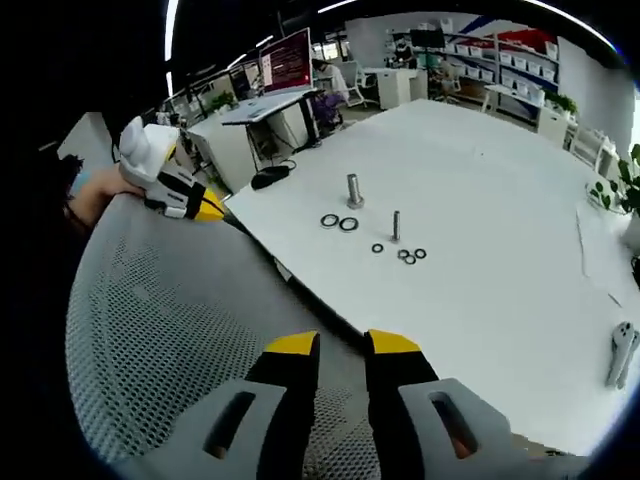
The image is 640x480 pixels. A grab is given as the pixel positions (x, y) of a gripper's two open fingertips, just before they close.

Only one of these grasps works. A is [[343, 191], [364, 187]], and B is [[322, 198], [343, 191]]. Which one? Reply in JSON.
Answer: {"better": "A", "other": "misses"}

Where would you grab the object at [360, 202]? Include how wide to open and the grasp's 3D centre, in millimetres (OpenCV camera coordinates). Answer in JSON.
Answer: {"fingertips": [[343, 192], [363, 186]], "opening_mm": 40, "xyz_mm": [39, -92, 379]}

